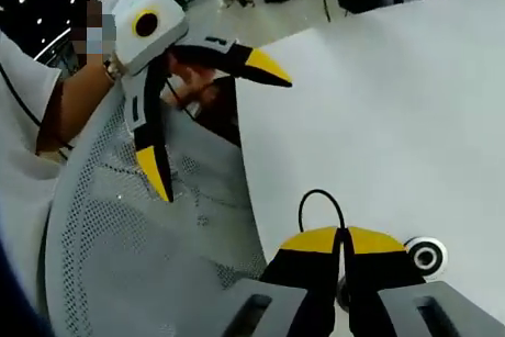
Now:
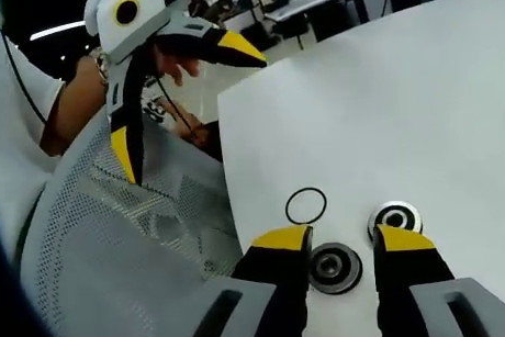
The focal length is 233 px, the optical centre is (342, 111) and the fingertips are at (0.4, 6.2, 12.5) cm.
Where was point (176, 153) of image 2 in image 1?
[180, 132]
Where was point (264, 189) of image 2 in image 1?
[282, 181]
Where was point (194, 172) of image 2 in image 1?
[202, 153]
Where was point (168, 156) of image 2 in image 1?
[173, 137]
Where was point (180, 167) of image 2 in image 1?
[185, 146]
